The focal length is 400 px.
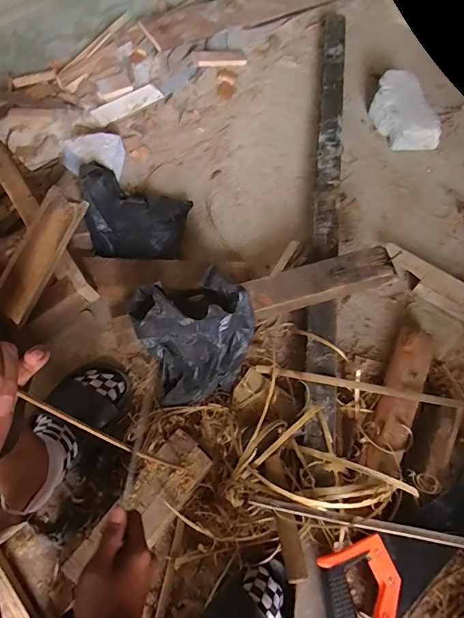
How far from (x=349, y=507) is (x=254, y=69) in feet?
3.498

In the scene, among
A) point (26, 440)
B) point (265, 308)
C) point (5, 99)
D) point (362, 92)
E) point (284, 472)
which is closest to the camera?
point (26, 440)

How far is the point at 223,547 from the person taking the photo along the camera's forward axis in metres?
0.607

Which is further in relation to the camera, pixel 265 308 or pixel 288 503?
pixel 265 308

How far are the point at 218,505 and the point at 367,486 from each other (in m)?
0.235

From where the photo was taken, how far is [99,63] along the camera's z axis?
1.030 meters

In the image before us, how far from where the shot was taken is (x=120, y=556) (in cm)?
42.3

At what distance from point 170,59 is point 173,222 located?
51.6 cm

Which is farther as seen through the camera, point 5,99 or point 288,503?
point 5,99

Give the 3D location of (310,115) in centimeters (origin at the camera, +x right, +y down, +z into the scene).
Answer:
(19.6, -48.6, 100.9)

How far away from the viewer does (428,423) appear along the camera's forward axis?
0.688 meters

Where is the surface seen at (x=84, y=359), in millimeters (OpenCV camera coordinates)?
(-277, 94, 753)

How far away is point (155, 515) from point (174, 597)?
0.139 m

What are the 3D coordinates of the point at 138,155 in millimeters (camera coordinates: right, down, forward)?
(-221, -362, 945)

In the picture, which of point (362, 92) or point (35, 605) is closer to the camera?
point (35, 605)

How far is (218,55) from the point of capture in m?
1.083

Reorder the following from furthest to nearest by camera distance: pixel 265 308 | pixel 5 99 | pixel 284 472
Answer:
1. pixel 5 99
2. pixel 265 308
3. pixel 284 472

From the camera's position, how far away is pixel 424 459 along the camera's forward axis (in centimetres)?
65.5

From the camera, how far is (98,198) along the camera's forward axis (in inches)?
31.32

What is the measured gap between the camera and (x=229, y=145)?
38.33 inches

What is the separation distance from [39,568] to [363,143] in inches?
42.49

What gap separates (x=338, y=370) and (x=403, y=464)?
0.612ft

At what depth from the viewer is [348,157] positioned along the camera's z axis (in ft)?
3.170
